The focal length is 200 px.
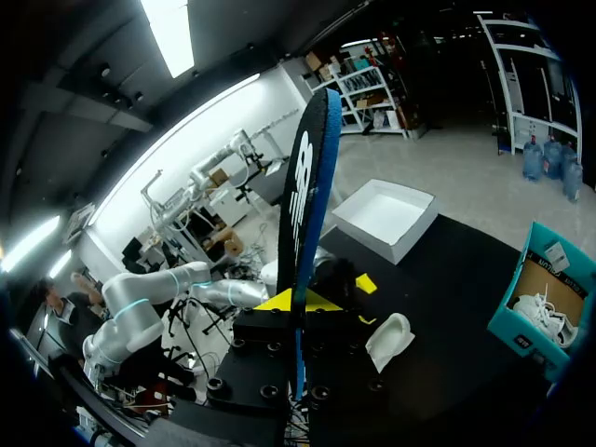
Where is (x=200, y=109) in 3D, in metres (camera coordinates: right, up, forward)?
(-2.226, 2.482, 3.535)

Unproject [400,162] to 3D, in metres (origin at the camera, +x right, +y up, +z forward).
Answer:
(1.466, 0.827, 2.505)

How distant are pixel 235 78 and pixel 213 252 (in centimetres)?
401.0

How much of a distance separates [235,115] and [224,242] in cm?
303.3

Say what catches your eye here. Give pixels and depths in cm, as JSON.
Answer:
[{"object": "insole", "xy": [305, 214], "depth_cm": 8.1}]

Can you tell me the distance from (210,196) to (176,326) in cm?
274.4

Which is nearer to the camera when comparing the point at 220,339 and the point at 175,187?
the point at 220,339

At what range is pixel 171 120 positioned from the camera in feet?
11.160

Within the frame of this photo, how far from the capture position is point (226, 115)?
3.907 meters

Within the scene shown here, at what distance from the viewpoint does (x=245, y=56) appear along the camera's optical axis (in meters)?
3.425

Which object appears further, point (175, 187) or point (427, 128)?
point (175, 187)

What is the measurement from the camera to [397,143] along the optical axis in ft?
9.734

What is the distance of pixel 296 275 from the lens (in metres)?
0.089

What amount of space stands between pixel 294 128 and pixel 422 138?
9.436 ft

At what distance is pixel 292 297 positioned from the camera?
0.306 ft

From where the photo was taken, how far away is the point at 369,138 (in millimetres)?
3771

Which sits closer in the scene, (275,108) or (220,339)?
(220,339)

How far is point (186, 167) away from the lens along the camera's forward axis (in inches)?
153.08
